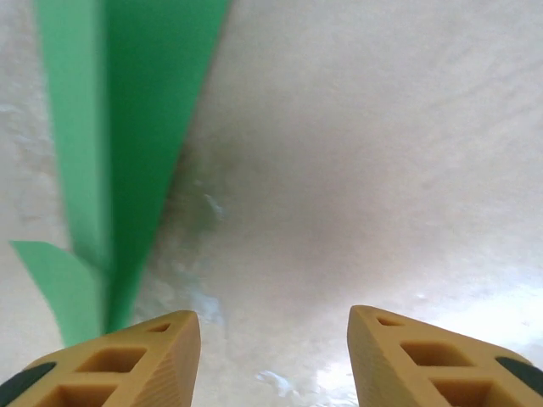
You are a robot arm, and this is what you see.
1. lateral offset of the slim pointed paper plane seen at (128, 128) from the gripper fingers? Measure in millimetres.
left: 60 millimetres
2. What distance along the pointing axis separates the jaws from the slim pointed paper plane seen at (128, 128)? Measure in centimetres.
roughly 6.9 centimetres
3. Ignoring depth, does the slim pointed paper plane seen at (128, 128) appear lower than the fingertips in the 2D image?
no
